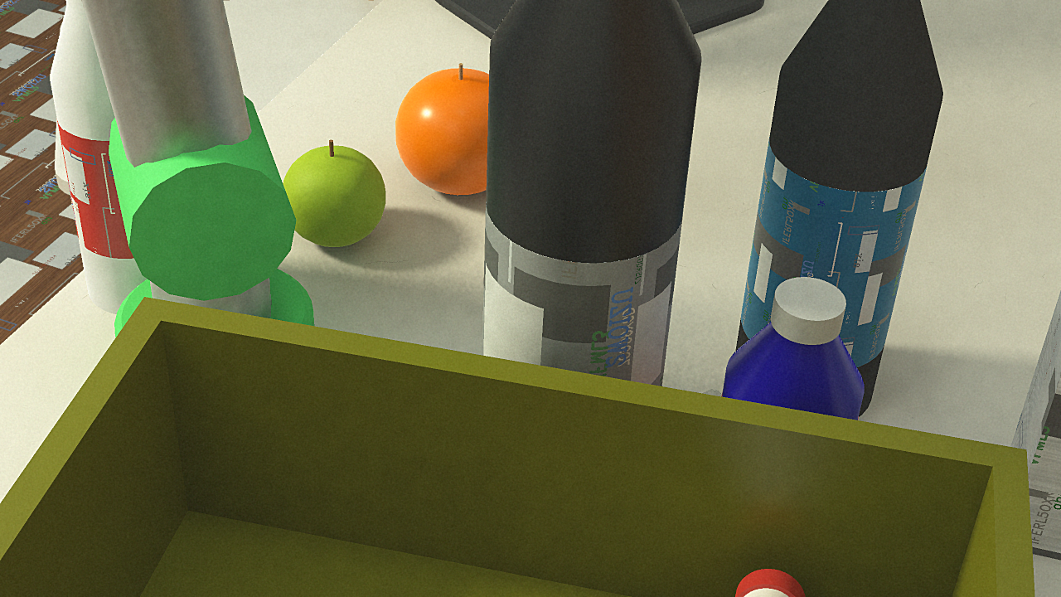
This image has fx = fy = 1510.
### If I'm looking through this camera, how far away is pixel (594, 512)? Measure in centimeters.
66.7

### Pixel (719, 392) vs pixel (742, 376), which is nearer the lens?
pixel (742, 376)

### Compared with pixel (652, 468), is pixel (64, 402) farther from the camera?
Yes.

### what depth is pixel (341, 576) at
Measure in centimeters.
69.7

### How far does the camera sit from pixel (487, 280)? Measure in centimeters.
68.6

